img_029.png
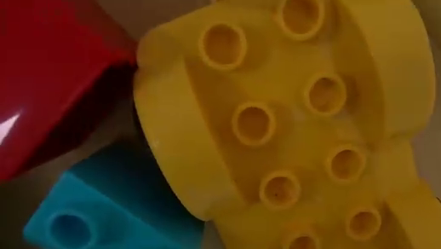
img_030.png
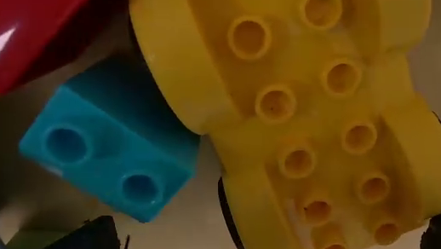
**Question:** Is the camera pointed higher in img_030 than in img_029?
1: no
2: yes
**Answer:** 1

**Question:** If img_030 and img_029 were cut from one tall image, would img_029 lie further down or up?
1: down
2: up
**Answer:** 2

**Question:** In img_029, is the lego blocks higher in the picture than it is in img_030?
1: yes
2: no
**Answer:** 2

